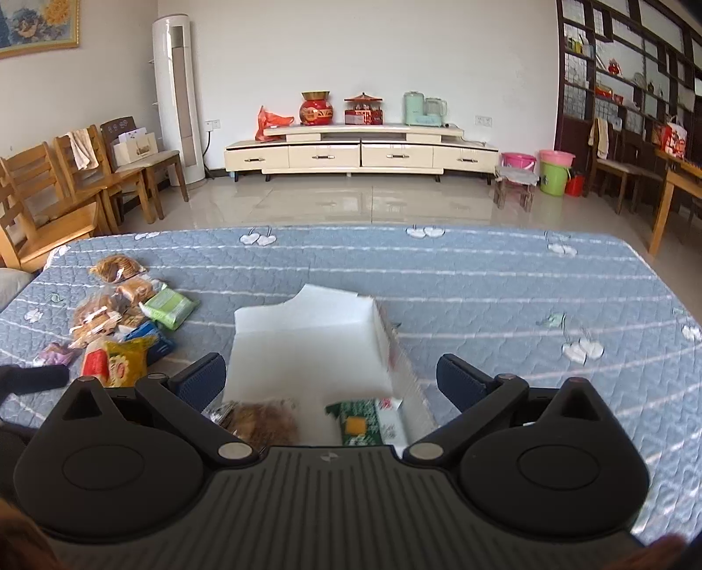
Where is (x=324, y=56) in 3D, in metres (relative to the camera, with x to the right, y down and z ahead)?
(-0.080, -1.681, 2.094)

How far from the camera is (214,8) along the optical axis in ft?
6.22

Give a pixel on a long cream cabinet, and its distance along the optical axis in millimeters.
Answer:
(360, 151), 2277 millimeters

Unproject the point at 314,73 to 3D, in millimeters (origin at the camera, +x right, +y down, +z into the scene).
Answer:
(-159, -1567, 2181)

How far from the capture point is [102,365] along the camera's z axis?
0.26 metres

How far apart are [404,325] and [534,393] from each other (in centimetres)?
24.2

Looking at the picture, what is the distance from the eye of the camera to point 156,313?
0.33 metres

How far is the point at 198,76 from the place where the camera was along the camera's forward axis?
2.24 metres

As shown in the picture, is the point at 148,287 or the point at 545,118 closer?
the point at 148,287

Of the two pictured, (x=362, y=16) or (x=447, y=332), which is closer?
(x=447, y=332)

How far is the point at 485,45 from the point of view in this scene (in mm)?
1828

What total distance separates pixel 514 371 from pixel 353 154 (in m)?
2.27

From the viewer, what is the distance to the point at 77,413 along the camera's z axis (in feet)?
0.20

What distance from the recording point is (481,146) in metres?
2.16

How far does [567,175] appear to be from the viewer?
1979 millimetres

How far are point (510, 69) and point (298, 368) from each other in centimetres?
271.6

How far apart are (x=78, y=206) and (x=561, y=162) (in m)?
3.17

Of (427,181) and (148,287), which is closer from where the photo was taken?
(148,287)
